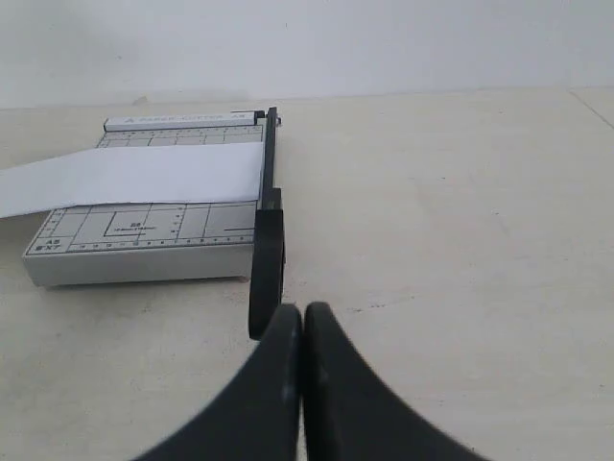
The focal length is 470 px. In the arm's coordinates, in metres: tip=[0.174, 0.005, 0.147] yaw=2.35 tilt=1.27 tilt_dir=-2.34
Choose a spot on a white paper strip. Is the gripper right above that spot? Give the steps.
White paper strip: pixel (135, 177)
Where the gripper would land: below the picture
Offset right in the picture ≈ -0.162 m
Offset up in the picture ≈ 0.294 m
Picture right, in the arm's axes = (cos(yaw), sin(yaw)) = (cos(2.35), sin(2.35)) = (-0.703, 0.711)
Picture up, in the arm's axes = (-sin(yaw), cos(yaw)) = (-0.711, -0.703)
Move = offset right · picture right + offset up · picture up = -0.162 · (-0.703, 0.711) + 0.294 · (-0.711, -0.703) = (-0.095, -0.322) m
Goal = tip + move = (0.174, 0.005) + (-0.095, -0.322) = (0.079, -0.317) m
Length of the move = √((-0.095)² + (-0.322)²) = 0.336 m
Lined up (within 0.02 m)? 0.336 ≥ 0.02, so no
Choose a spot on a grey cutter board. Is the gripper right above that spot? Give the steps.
Grey cutter board: pixel (145, 235)
Where the gripper would land: below the picture
Offset right in the picture ≈ -0.130 m
Offset up in the picture ≈ 0.209 m
Picture right, in the arm's axes = (cos(yaw), sin(yaw)) = (cos(2.35), sin(2.35)) = (-0.703, 0.711)
Picture up, in the arm's axes = (-sin(yaw), cos(yaw)) = (-0.711, -0.703)
Move = offset right · picture right + offset up · picture up = -0.130 · (-0.703, 0.711) + 0.209 · (-0.711, -0.703) = (-0.057, -0.239) m
Goal = tip + move = (0.174, 0.005) + (-0.057, -0.239) = (0.117, -0.234) m
Length of the move = √((-0.057)² + (-0.239)²) = 0.246 m
Lined up (within 0.02 m)? 0.246 ≥ 0.02, so no
